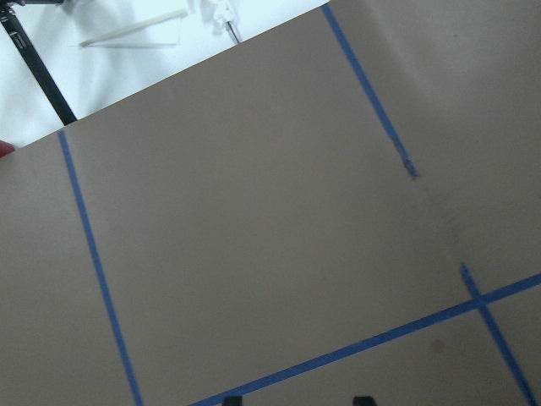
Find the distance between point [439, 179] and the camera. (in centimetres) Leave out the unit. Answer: 44.3
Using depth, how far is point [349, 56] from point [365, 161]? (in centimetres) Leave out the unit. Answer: 13.8
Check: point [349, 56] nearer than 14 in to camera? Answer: no
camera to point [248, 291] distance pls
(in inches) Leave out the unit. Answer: 18.2
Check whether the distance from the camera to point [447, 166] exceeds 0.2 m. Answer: yes
